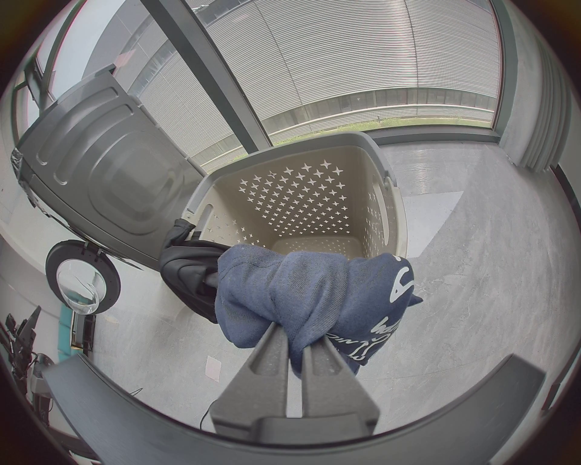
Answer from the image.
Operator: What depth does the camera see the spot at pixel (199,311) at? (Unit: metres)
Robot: 0.310m
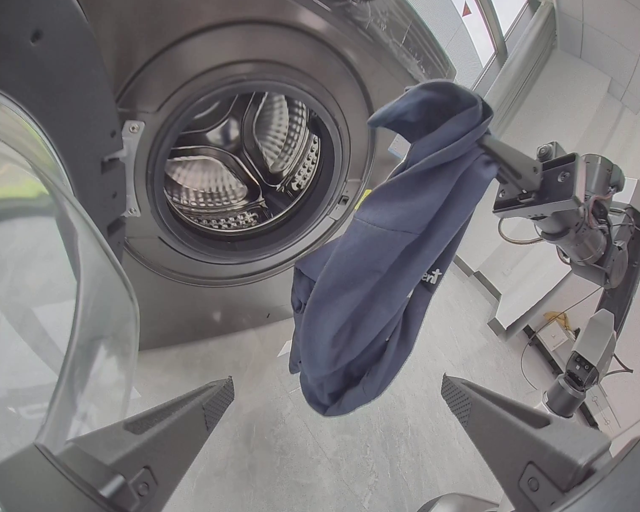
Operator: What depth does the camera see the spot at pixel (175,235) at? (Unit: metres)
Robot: 0.314m
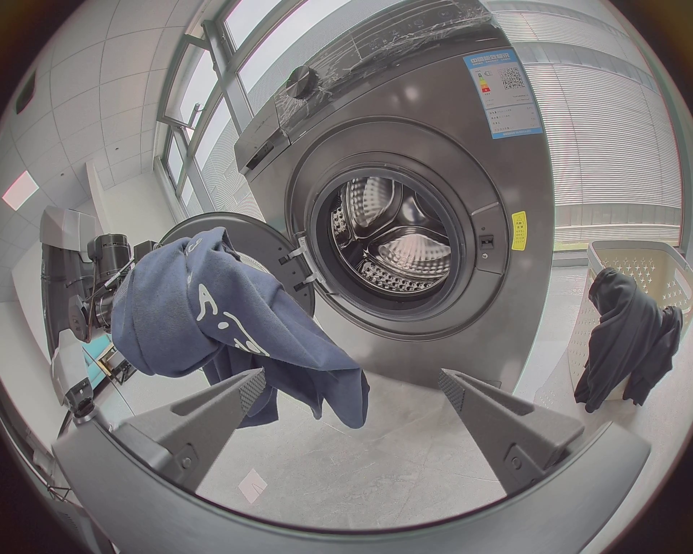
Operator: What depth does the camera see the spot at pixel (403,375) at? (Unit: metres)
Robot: 0.525m
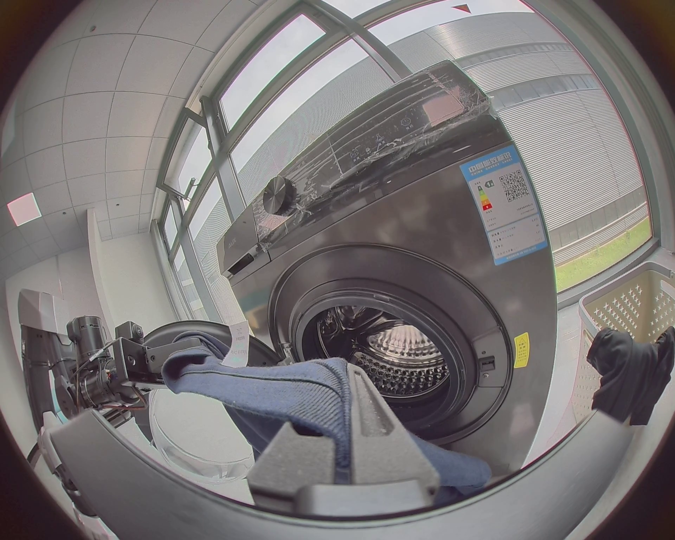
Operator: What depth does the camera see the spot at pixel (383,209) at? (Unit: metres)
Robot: 0.200m
